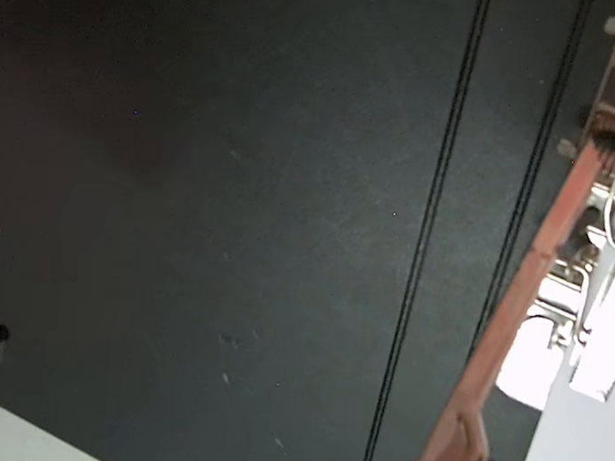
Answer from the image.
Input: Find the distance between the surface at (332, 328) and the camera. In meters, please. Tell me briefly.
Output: About 0.173 m.
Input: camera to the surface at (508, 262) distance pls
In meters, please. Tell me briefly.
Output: 0.137 m from the camera.
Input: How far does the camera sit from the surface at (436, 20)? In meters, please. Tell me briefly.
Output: Close to 0.120 m.
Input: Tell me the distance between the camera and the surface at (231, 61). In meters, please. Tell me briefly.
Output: About 0.151 m.
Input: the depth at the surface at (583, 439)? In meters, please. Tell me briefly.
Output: Roughly 0.147 m from the viewpoint.
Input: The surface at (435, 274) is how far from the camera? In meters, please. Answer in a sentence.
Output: It's about 0.148 m away.
